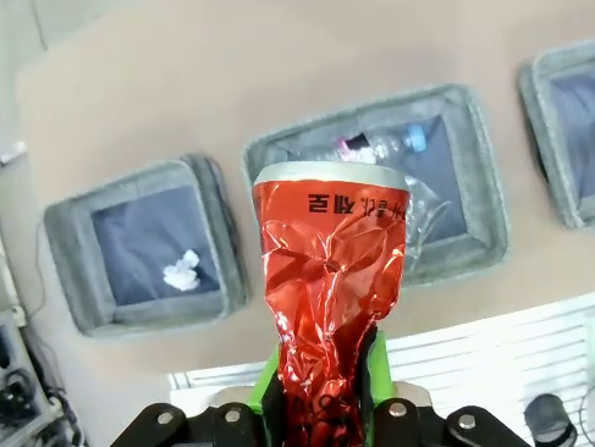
Verify: the spot at (4, 286) has smaller depth from the camera than the spot at (496, 305).
(1) No
(2) Yes
(1) No
Verify: the spot at (308, 429) has smaller depth from the camera than the spot at (274, 126).
(1) Yes
(2) No
(1) Yes
Verify: the spot at (25, 271) has smaller depth from the camera than the spot at (400, 77).
(1) No
(2) Yes
(1) No
distance camera the spot at (505, 177)
(1) 98 centimetres
(2) 53 centimetres
(2) 53 centimetres
Straight-line distance, the spot at (25, 271) to the spot at (400, 77)?
(1) 203 centimetres
(2) 137 centimetres
(3) 301 centimetres
(4) 92 centimetres
(1) 203 centimetres
How far is the spot at (505, 177) to the spot at (308, 429)?
(1) 20 centimetres
(2) 80 centimetres
(3) 50 centimetres
(4) 31 centimetres
(3) 50 centimetres
